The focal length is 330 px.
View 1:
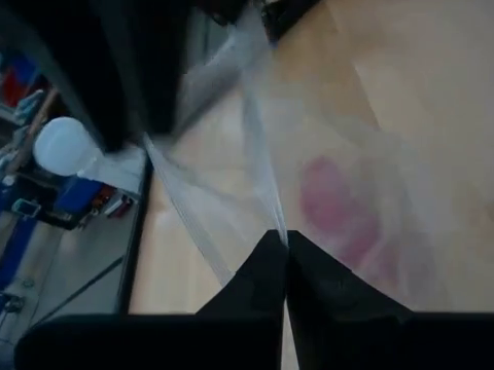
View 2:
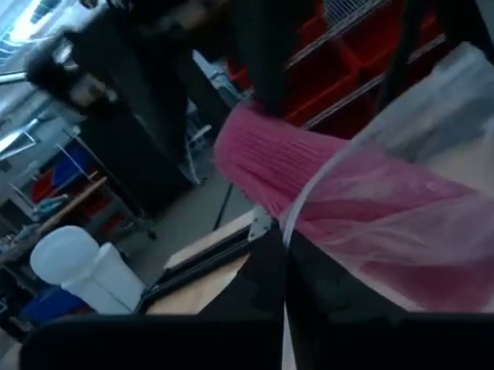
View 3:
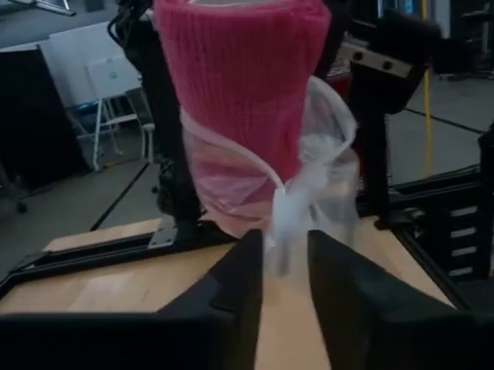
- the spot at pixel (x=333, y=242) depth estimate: 0.092 metres
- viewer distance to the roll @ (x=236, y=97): 0.110 metres
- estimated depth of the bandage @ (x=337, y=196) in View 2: 0.109 metres
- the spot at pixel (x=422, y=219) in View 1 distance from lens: 0.244 metres
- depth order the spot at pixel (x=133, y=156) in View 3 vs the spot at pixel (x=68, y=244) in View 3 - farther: the spot at pixel (x=133, y=156) in View 3
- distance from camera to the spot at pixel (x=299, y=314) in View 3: 0.434 metres
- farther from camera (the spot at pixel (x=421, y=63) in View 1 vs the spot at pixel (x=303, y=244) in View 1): the spot at pixel (x=421, y=63) in View 1
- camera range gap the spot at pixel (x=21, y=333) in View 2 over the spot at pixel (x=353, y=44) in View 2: 1.728 metres
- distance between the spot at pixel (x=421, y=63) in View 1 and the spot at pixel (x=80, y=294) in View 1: 3.486 metres
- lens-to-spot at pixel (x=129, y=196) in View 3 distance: 3.431 metres
